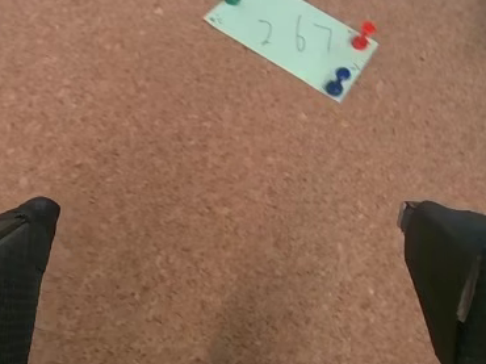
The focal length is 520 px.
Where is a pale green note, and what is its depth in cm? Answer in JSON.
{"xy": [275, 22], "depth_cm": 25.3}
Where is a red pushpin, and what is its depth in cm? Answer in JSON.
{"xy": [361, 41], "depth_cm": 25.1}
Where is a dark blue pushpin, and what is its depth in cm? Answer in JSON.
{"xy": [335, 88], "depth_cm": 23.6}
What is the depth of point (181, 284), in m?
0.18
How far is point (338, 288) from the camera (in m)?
0.19
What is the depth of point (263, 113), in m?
0.22
